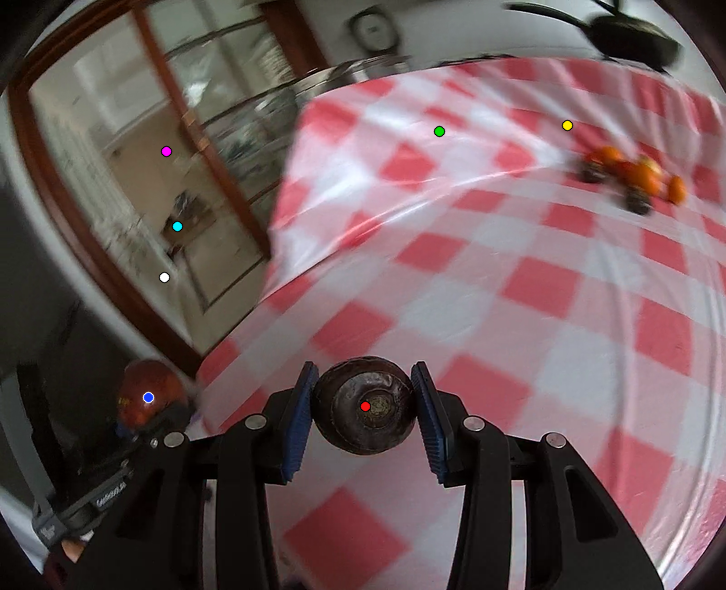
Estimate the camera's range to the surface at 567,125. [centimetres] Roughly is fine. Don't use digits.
twenty-eight centimetres
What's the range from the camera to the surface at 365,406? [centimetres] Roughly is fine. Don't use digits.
ten centimetres
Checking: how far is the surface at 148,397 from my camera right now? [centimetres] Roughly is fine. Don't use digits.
fourteen centimetres
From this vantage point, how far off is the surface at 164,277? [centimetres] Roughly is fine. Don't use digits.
two hundred nine centimetres
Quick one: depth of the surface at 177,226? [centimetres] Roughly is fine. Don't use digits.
two hundred eighty-eight centimetres
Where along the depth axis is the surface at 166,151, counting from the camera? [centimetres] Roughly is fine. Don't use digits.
two hundred nineteen centimetres
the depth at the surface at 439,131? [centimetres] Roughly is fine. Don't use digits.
twenty-nine centimetres
